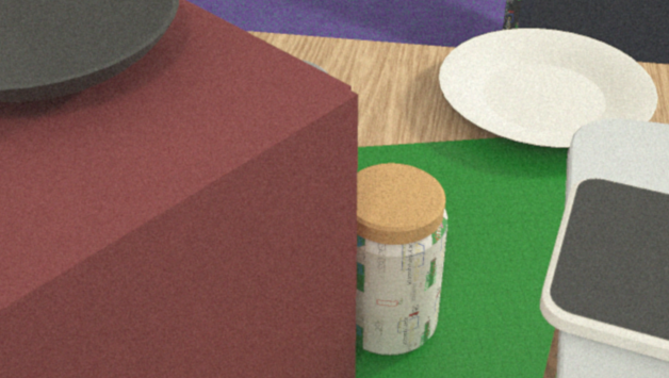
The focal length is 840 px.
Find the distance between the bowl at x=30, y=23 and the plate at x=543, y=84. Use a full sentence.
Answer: A straight line from the bowl at x=30, y=23 to the plate at x=543, y=84 would be 527 millimetres long.
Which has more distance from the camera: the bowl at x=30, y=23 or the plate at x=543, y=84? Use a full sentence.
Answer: Measured from the camera, the farther of the plate at x=543, y=84 and the bowl at x=30, y=23 is the plate.
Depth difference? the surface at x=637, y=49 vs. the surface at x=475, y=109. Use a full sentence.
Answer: Along the optical axis, the surface at x=637, y=49 is offset behind the surface at x=475, y=109 by 847 millimetres.
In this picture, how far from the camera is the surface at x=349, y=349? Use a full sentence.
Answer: The surface at x=349, y=349 has a depth from the camera of 537 millimetres.
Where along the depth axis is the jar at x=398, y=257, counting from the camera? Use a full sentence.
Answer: The distance from the camera to the jar at x=398, y=257 comes out to 516 millimetres.
